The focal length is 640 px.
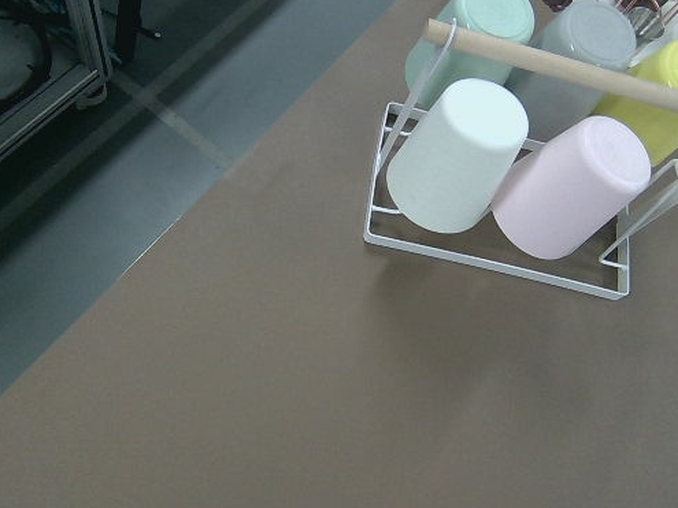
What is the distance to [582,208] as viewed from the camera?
405 millimetres

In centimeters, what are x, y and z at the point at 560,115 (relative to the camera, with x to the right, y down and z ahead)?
(16.4, -10.2, 47.5)

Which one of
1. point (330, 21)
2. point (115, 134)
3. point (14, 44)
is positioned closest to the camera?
point (14, 44)

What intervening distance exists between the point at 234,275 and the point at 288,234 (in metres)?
0.055

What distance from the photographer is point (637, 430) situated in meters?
0.502

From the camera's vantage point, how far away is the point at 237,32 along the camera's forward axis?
1601 millimetres

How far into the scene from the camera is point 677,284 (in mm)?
562

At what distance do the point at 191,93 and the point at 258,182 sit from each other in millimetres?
1084

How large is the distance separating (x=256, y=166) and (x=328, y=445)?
0.742 feet

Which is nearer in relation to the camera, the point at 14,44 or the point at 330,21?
the point at 14,44

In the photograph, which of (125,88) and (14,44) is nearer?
(14,44)

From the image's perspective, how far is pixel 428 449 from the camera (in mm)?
463

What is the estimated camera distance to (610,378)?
51.4 cm

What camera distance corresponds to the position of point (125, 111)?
1458 millimetres

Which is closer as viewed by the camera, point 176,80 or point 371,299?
point 371,299

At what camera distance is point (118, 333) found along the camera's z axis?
1.466 ft

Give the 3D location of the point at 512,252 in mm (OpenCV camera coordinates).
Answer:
(146, -1, 538)

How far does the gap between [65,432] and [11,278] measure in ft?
3.200

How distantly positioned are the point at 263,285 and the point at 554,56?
0.835 feet

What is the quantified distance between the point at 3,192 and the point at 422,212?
1.187 meters

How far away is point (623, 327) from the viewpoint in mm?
534

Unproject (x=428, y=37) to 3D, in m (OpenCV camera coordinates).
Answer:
(0.053, -0.130, 0.385)

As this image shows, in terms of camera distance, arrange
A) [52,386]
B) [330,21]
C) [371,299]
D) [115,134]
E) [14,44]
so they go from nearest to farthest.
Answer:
[52,386], [371,299], [14,44], [115,134], [330,21]
